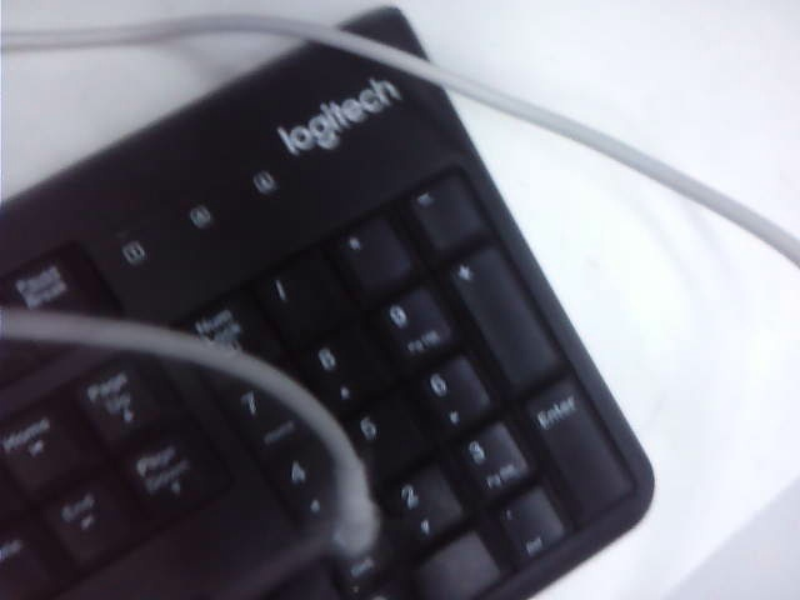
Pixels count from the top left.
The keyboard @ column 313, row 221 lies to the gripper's left.
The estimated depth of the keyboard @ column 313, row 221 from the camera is 12.6 centimetres.
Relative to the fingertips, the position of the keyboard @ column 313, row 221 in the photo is higher.
